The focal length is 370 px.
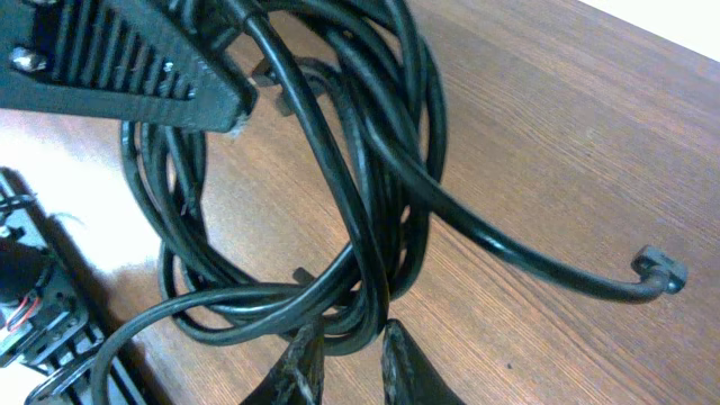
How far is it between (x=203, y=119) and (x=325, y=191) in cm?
31.7

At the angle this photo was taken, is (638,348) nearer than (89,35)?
No

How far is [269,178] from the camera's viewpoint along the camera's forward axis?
1.505ft

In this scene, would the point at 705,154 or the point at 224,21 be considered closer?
the point at 224,21

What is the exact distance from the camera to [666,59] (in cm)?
47.5

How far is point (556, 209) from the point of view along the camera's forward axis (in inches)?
15.91

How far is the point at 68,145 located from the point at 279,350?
43.1 centimetres

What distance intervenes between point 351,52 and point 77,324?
1.425 feet

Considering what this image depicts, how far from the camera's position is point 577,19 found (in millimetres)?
520

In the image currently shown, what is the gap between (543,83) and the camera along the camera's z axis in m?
0.478

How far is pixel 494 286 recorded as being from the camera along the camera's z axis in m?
0.376

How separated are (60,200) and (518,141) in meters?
0.594

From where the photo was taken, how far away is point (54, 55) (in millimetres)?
117

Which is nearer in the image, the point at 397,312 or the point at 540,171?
the point at 397,312

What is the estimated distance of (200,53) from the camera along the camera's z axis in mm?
118

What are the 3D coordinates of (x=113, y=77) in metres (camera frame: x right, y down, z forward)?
(-0.081, -0.042, 0.121)

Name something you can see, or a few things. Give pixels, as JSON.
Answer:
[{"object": "small plug", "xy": [658, 270]}]

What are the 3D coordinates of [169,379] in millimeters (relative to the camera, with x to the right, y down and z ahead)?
(-192, 182, 371)
